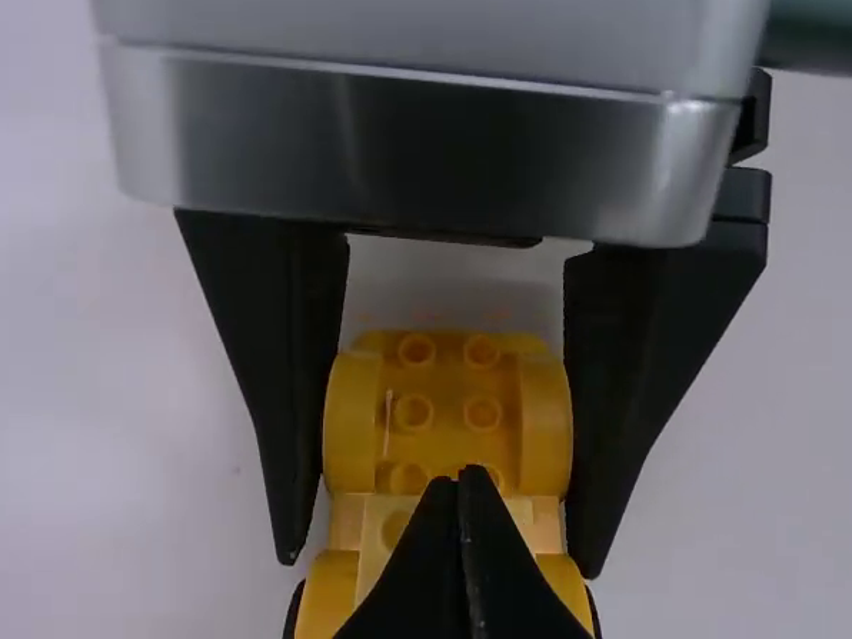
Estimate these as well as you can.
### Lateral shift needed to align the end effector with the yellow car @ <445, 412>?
3 mm left.

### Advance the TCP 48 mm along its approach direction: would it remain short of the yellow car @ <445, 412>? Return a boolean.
False

